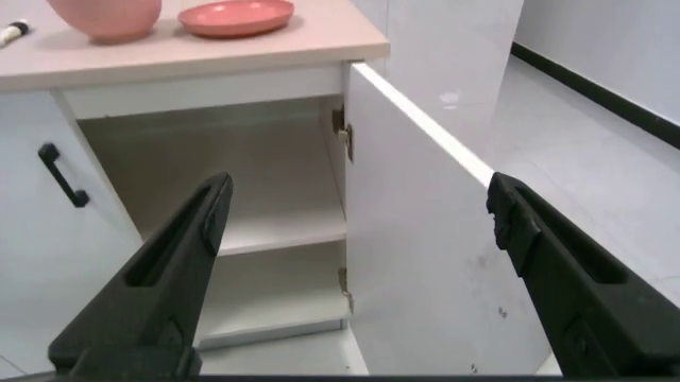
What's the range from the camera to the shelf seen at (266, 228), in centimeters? 68.8cm
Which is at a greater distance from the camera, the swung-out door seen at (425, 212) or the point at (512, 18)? the point at (512, 18)
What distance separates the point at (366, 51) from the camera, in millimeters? 424mm
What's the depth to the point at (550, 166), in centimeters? 139.6cm
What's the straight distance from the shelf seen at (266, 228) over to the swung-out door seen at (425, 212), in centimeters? 41.9cm
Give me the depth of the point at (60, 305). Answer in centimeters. 66.9cm
